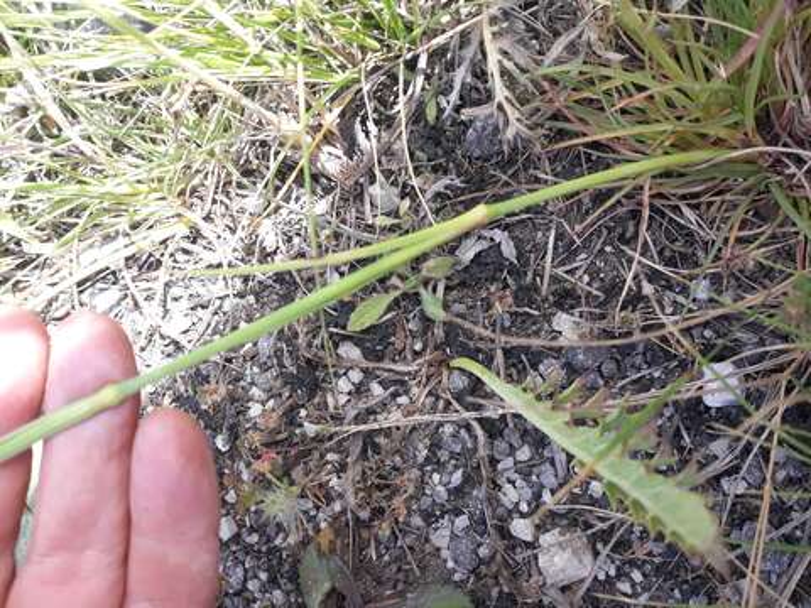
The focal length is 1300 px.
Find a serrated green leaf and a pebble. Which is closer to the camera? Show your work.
Serrated green leaf: pixel (617, 470), depth ≈ 32.8 cm
Pebble: pixel (565, 558), depth ≈ 39.5 cm
Comparison: 32.8 < 39.5
Closer to the camera: serrated green leaf
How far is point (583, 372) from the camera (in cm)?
40.1
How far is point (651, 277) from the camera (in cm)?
39.9
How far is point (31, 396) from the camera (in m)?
0.410
